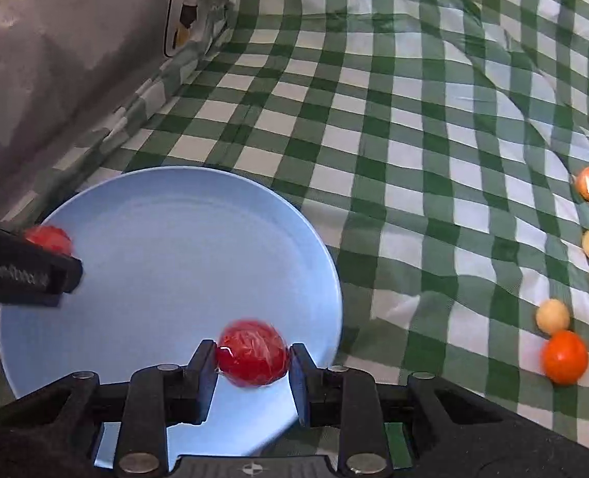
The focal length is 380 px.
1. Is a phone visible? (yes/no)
No.
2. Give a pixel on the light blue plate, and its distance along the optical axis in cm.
(165, 250), 23.6 centimeters
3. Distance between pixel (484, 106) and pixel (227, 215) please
31.7 centimeters.
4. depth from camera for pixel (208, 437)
16.5 centimeters.
